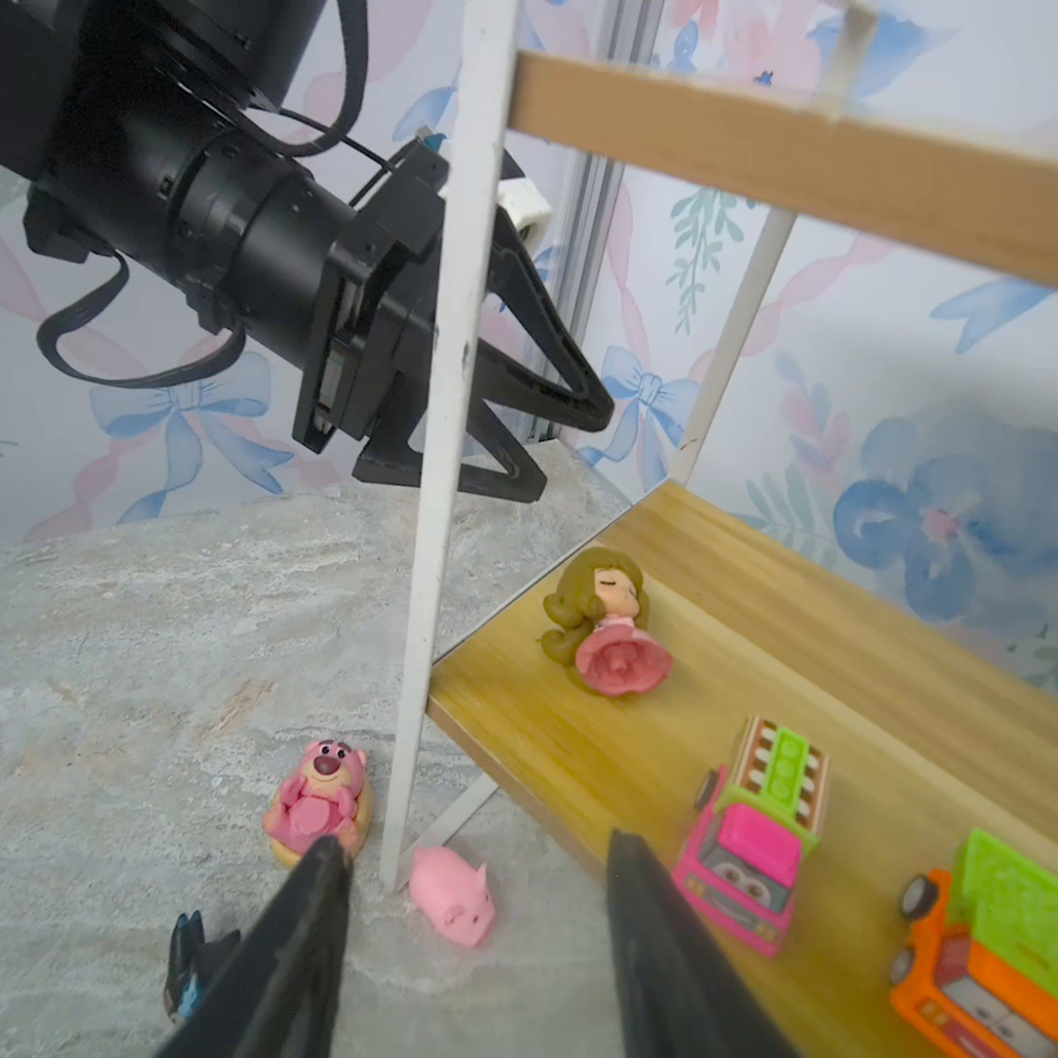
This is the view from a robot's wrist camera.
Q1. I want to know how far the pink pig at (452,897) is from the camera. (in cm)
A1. Roughly 28.9 centimetres.

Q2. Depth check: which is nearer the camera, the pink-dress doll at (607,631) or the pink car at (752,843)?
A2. The pink car.

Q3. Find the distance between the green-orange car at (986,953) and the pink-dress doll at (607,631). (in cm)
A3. Roughly 11.8 centimetres.

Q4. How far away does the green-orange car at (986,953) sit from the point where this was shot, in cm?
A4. Roughly 14.5 centimetres.

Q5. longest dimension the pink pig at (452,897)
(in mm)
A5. Roughly 46 millimetres.

